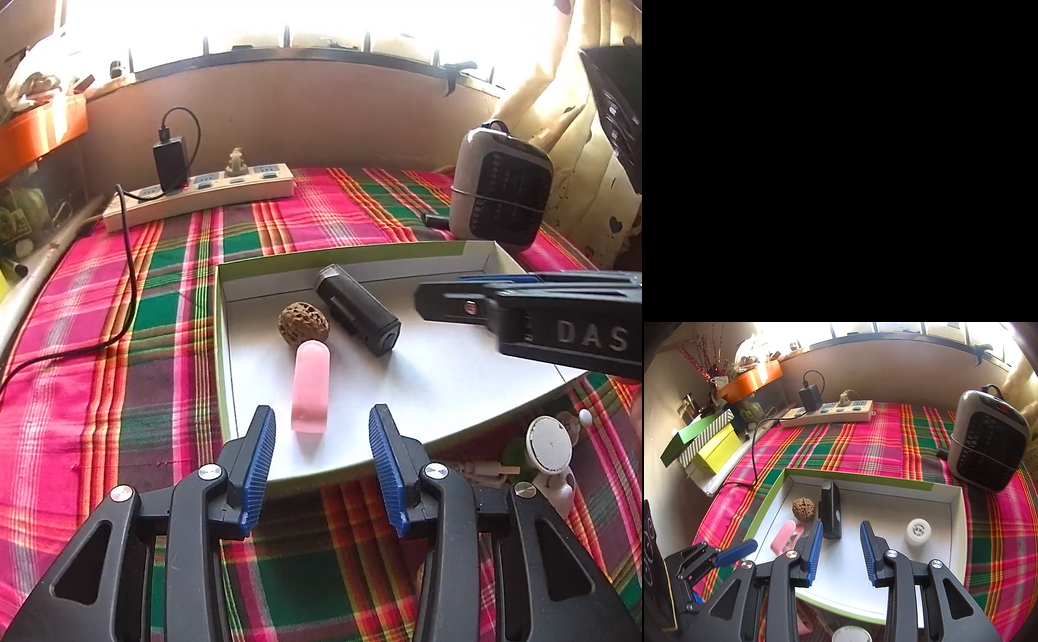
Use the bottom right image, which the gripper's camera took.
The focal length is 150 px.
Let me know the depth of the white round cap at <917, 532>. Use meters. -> The camera is 0.134 m from the white round cap at <917, 532>.
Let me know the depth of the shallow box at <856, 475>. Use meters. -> The camera is 0.178 m from the shallow box at <856, 475>.
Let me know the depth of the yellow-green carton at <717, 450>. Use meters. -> The camera is 0.339 m from the yellow-green carton at <717, 450>.
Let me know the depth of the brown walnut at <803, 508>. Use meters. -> The camera is 0.176 m from the brown walnut at <803, 508>.
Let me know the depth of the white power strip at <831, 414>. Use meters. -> The camera is 0.326 m from the white power strip at <831, 414>.
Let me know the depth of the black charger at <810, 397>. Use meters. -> The camera is 0.322 m from the black charger at <810, 397>.
